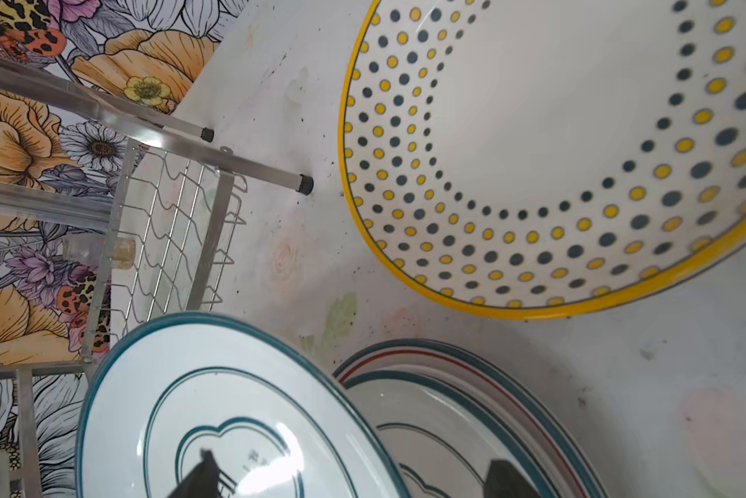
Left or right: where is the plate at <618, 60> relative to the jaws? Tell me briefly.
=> Right, no doubt.
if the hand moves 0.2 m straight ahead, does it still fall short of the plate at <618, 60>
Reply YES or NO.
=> NO.
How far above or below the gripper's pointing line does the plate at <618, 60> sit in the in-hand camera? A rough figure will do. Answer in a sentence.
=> I'd say 0.08 m up.
